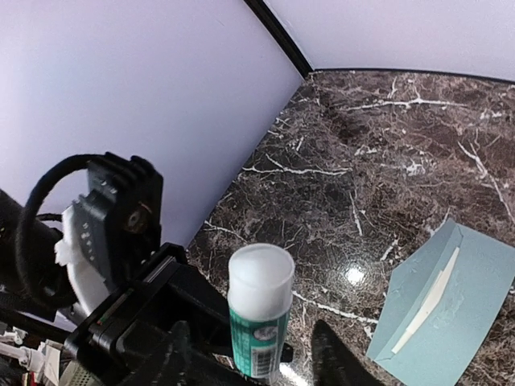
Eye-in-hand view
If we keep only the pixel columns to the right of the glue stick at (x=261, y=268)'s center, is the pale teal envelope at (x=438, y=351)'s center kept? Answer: Yes.
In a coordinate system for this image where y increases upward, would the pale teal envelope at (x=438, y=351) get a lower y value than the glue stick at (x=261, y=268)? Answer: Yes.
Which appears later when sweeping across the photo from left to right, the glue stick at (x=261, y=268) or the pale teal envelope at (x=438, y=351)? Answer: The pale teal envelope.
